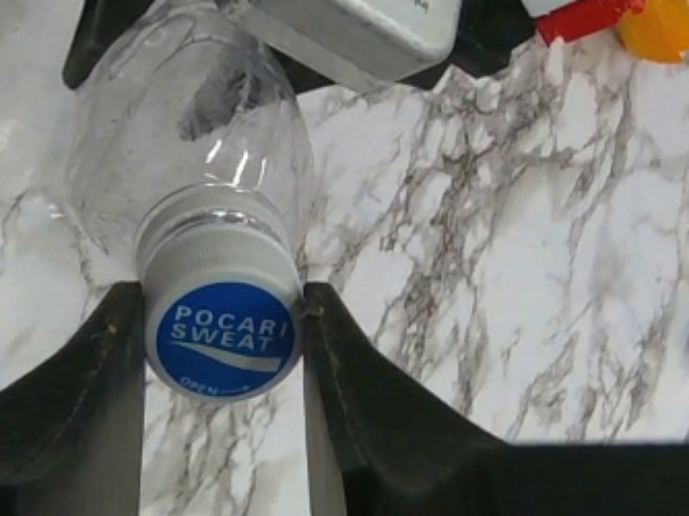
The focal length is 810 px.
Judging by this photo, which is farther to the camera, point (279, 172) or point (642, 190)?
point (642, 190)

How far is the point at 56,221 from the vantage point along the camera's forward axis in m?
0.385

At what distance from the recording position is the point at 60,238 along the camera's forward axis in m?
0.387

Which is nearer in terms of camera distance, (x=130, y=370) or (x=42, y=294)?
(x=130, y=370)

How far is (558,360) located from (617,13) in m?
0.479

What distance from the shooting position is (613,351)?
63.4cm

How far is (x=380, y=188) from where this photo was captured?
1.624 ft

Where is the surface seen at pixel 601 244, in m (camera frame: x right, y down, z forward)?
(0.186, -0.011, 0.614)

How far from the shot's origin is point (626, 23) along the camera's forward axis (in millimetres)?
569

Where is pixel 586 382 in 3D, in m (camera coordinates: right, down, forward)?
(0.175, 0.090, 0.621)

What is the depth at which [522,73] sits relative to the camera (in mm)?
552

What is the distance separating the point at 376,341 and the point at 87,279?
0.187 meters

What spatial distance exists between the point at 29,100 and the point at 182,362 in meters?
0.275

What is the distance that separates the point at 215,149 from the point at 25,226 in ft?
0.761

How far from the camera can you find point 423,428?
0.276 feet

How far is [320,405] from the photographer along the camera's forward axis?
94 mm

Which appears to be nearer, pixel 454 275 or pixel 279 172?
pixel 279 172

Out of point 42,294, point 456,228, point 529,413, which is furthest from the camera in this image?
point 529,413

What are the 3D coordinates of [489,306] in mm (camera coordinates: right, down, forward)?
(95, 31, 557)

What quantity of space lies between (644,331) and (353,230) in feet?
0.945

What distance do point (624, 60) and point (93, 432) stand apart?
597 mm

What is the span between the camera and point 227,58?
19.4 cm

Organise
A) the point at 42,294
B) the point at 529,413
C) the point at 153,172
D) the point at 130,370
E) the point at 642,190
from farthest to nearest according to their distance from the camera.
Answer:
the point at 642,190 → the point at 529,413 → the point at 42,294 → the point at 153,172 → the point at 130,370
